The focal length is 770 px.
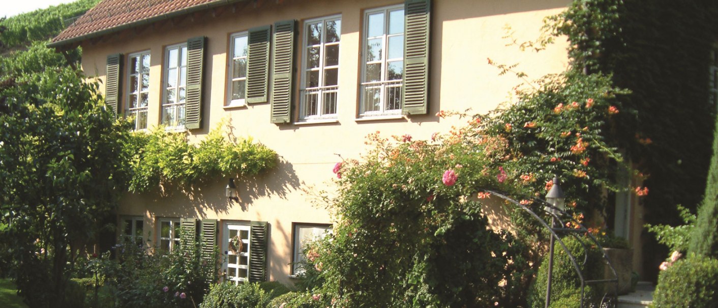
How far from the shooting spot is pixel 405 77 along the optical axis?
11.5 metres

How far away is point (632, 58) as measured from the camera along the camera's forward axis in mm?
10227

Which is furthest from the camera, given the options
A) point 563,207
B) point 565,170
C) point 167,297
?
point 167,297

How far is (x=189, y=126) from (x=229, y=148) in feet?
5.48

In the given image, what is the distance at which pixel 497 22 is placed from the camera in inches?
428

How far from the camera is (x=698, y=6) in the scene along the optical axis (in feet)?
37.3

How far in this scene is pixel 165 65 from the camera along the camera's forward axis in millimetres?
15641

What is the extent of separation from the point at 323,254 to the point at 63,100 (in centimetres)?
433

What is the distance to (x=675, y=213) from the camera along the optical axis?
35.8ft

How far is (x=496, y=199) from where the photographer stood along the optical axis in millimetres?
10555

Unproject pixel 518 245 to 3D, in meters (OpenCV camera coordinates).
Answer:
(2.04, 1.17, 9.84)

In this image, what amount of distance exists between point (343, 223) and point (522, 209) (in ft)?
8.16

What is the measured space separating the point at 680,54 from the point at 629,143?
1859 millimetres

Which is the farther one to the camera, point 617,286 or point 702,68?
point 702,68

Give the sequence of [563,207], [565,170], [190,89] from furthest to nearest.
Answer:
[190,89] > [565,170] > [563,207]

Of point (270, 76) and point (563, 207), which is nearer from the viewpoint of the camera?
point (563, 207)

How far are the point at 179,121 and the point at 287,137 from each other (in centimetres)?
312

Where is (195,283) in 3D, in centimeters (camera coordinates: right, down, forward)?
(-254, 201, 1196)

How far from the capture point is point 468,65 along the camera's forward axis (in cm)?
1105

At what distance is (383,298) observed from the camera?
905 cm

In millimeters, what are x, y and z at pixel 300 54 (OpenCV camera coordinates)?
(-996, -1704, 13156)

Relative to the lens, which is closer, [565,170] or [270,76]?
[565,170]

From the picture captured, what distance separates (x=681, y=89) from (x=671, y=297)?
4.27m
